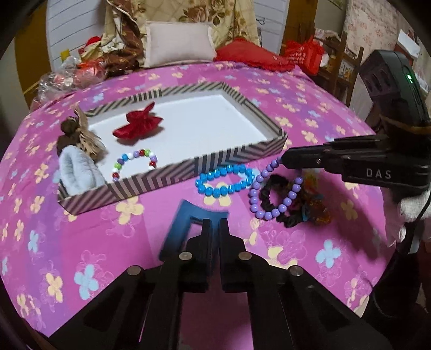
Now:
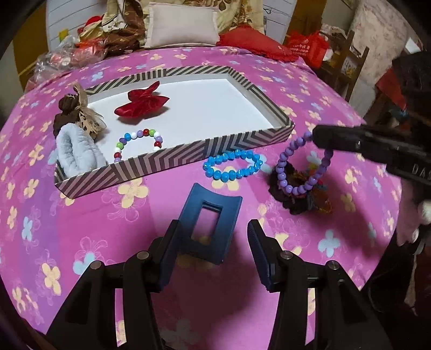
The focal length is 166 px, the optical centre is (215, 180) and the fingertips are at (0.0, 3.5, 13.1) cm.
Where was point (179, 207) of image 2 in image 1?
[171, 223]
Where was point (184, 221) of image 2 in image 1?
[172, 236]
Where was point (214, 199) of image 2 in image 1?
[202, 215]
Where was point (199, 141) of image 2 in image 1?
[188, 160]
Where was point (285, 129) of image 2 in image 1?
[277, 141]
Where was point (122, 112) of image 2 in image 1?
[119, 134]
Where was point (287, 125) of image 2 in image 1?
[280, 137]
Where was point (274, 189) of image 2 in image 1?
[267, 202]
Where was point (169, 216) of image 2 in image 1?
[161, 232]
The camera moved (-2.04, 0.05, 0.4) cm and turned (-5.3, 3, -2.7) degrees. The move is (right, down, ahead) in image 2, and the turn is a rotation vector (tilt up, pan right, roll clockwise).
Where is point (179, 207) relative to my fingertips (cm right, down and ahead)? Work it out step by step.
Same point in image 1: (171, 223)
Lens distortion: small
With the camera's turn undone = (171, 223) rotated by (5.3, -3, 2.7) degrees = (161, 205)
Shift in x = 161 − 179 = -18 px
Pixels from centre = 161 − 215 = -54 px
Depth = (focal length × move right − pixels from centre × move ahead) ÷ shift = (166 × (-2.04) − (-54) × 0.4) ÷ (-18) = (-338.64 − (-21.6)) ÷ (-18) = -317.04 ÷ (-18) = 17.6 cm
Right of the camera ≈ -4.0 cm
Down from the camera ≈ 2.9 cm
From the fingertips = (right, down, depth) − fingertips = (-4.0, 2.9, 17.6) − (0.0, 3.5, 13.1) = (-4.0, -0.6, 4.5) cm
If I closed now, would that point be between the fingertips? no
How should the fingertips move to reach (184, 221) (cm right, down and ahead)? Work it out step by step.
Same point in image 1: (172, 236)
Lens distortion: too large to triangulate
Estimated depth ≈ 13.8 cm
Right of the camera ≈ -2.7 cm
Down from the camera ≈ 3.5 cm
From the fingertips = (right, down, depth) − fingertips = (-2.7, 3.5, 13.8) − (0.0, 3.5, 13.1) = (-2.7, 0.0, 0.7) cm
If I closed now, would that point be between the fingertips? maybe
